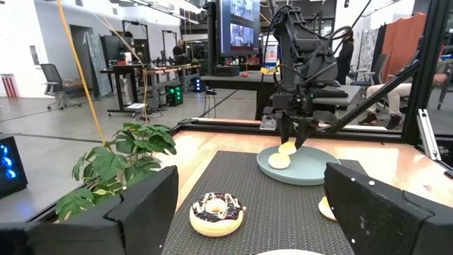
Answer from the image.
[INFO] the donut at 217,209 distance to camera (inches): 13.9
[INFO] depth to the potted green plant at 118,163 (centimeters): 35.8
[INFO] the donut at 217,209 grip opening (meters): 0.080
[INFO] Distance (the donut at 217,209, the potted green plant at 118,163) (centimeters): 17.1
